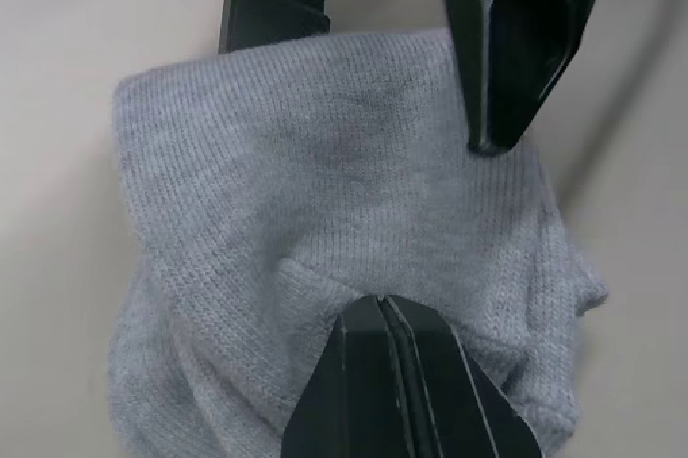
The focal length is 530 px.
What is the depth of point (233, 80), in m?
0.107
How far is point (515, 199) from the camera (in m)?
0.105
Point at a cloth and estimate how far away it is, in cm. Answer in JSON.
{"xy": [303, 177], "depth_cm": 10.6}
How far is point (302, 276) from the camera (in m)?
0.097
